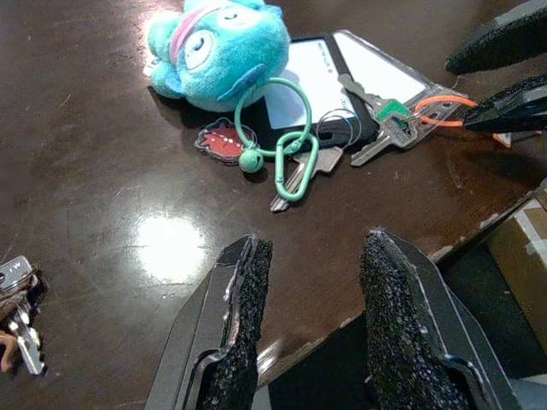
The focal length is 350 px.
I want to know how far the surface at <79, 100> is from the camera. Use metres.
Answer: 0.211 metres
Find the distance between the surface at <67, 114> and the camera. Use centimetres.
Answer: 20.5 centimetres
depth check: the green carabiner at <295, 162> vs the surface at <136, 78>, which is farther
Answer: the surface at <136, 78>
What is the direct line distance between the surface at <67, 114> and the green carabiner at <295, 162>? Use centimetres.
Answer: 13.9 centimetres
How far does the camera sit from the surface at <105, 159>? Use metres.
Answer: 0.186 metres
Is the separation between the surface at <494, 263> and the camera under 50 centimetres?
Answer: no
